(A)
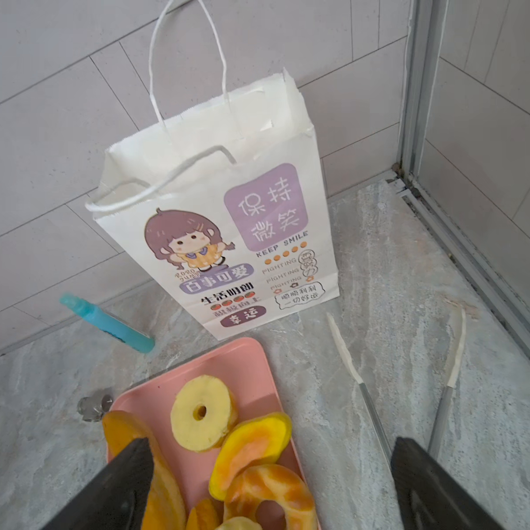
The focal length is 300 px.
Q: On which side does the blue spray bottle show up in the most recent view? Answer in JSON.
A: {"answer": "left"}
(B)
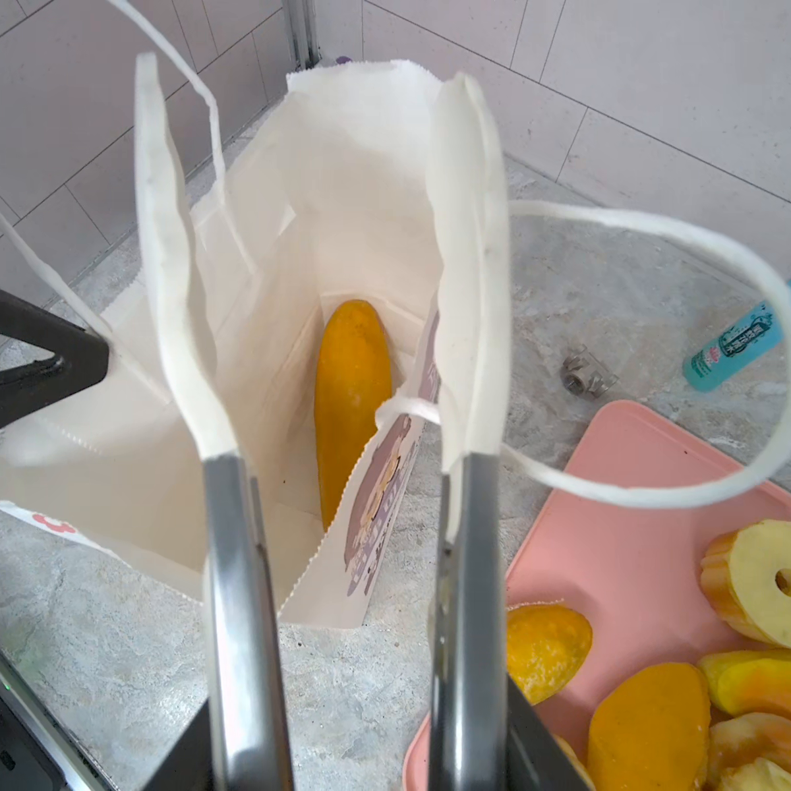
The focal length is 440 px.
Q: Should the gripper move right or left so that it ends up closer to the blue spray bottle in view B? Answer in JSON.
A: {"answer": "right"}
